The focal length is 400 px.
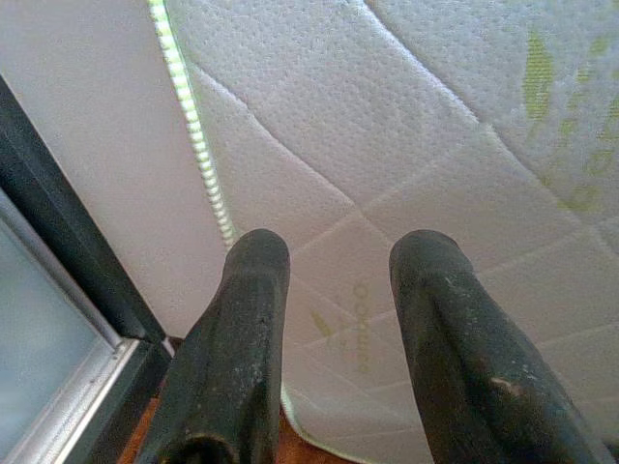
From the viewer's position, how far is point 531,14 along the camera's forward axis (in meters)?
0.189

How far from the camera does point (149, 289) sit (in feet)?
2.428

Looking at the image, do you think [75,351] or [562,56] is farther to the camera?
[75,351]

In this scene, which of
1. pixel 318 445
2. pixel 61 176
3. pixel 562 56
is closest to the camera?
pixel 562 56

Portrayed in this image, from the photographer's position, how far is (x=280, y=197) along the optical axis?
0.314m

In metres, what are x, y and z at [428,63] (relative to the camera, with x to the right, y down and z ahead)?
(0.064, -0.093, 0.215)

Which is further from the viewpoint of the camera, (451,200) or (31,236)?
(31,236)

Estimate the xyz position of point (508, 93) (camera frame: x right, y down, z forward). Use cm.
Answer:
(10.9, -7.7, 21.6)

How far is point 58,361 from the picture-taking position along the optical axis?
0.696 meters

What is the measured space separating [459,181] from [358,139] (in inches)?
2.91

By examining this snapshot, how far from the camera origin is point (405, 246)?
0.111m

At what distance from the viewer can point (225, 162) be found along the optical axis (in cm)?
30.5

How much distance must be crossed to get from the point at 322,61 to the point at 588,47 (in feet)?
0.448

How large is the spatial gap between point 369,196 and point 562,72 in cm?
13.7

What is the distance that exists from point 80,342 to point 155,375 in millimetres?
166

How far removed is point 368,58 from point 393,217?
4.78 inches

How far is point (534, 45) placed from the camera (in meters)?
0.198

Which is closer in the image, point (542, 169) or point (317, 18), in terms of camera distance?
point (317, 18)

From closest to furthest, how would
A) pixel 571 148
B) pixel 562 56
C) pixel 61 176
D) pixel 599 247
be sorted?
pixel 562 56
pixel 571 148
pixel 599 247
pixel 61 176

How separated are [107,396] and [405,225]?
701mm

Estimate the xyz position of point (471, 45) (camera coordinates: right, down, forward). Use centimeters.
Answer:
(8.4, -9.8, 20.4)

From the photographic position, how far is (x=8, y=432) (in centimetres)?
63.2

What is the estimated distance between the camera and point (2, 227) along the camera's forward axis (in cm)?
56.1
